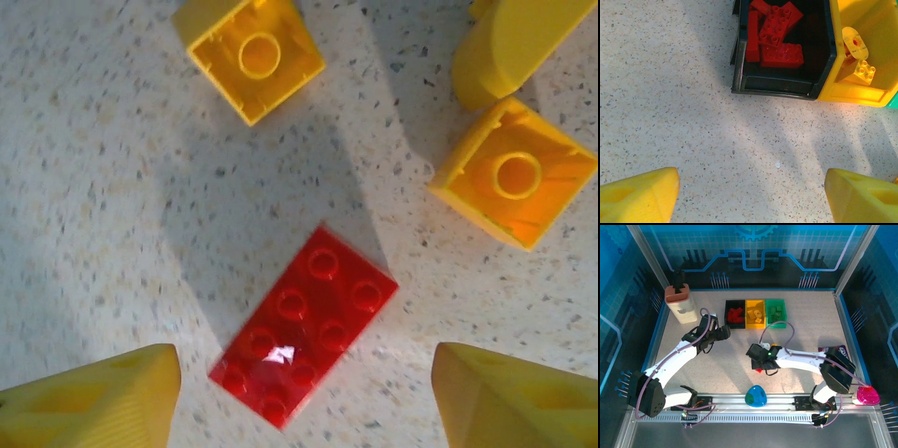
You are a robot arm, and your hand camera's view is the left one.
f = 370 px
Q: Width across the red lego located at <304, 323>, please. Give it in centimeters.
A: roughly 3.0 cm
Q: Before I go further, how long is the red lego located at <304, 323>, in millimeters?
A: 62 mm, roughly.
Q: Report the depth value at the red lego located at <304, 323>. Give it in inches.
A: 4.5 in from the camera.
